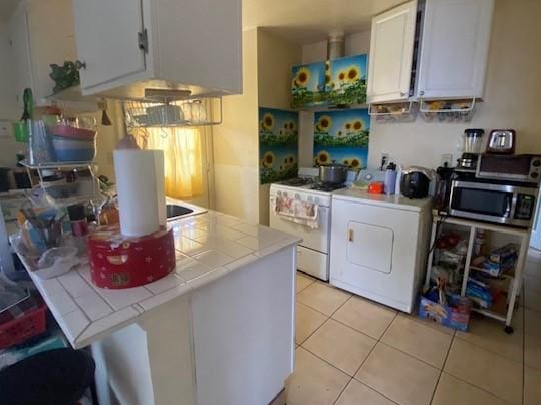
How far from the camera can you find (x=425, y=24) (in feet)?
6.12

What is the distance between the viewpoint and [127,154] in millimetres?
868

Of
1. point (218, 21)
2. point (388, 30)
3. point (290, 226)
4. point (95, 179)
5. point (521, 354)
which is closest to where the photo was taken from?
point (218, 21)

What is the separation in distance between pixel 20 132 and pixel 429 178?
2690 mm

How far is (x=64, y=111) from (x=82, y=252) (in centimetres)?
109

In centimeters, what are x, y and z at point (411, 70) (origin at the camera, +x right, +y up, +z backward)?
(109, 102, -200)

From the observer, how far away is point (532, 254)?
3116mm

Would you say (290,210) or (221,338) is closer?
(221,338)

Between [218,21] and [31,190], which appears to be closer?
[218,21]

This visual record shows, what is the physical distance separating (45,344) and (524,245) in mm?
2763

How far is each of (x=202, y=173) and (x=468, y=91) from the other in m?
2.66

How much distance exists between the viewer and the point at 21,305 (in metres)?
1.26

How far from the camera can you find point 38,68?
1.55 m

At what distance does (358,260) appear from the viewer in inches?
91.5

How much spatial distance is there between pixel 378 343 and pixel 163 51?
2092mm

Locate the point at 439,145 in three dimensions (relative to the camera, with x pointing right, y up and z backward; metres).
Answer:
(1.48, 0.50, -2.27)

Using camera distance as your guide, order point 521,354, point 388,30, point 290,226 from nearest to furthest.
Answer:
point 521,354 < point 388,30 < point 290,226

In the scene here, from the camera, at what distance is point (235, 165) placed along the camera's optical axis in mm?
3082

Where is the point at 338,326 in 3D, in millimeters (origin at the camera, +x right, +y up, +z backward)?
(523, -934, -2077)

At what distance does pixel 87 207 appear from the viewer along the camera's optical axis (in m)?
1.30

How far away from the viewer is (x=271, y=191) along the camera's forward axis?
9.34ft

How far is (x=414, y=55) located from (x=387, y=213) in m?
1.23

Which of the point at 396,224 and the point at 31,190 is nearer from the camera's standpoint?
the point at 31,190
